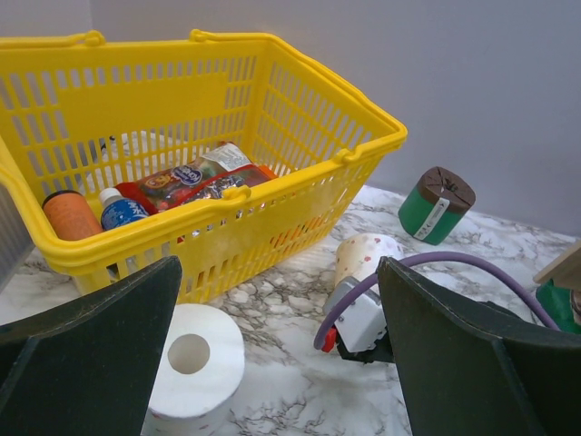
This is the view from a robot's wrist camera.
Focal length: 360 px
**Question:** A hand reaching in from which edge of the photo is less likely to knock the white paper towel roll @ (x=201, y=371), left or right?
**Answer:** Right

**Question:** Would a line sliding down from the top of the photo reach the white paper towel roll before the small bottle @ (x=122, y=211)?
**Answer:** No

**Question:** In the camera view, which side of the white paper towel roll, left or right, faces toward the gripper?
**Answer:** Right

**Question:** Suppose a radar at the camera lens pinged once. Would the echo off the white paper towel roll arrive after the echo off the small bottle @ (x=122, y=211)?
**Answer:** No

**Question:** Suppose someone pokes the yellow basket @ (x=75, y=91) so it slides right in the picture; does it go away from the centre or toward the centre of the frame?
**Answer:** Toward the centre

